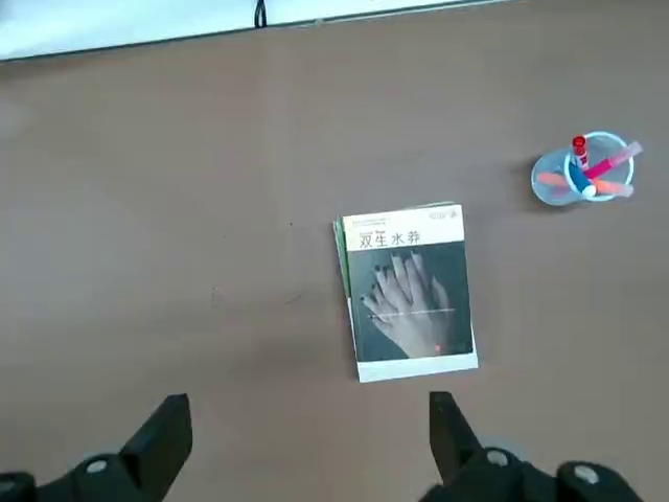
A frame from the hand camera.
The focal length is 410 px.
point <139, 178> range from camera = 63.0 centimetres
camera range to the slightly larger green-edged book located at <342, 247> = 58.9 centimetres
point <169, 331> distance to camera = 63.1 centimetres
